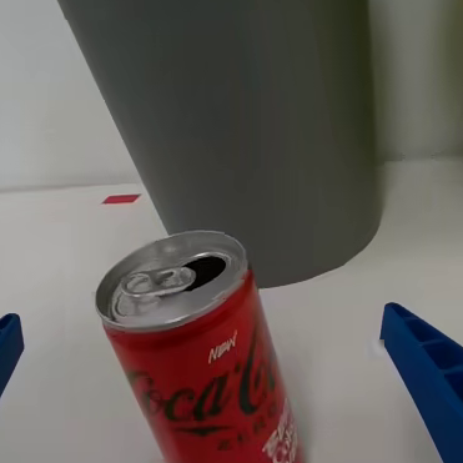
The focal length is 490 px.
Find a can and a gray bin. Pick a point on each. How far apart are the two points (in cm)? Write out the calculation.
Can: pixel (192, 333), depth ≈ 14.3 cm
Gray bin: pixel (232, 48), depth ≈ 24.2 cm
Difference in the image plane ≈ 11.2 cm
Depth difference = 24.2 − 14.3 = 9.9 cm
Distance = √(difference in the image plane² + depth difference²) = √(11.2² + 9.9²) = 14.9 cm
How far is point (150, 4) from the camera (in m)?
0.23
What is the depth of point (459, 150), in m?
0.41
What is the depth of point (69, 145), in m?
0.59
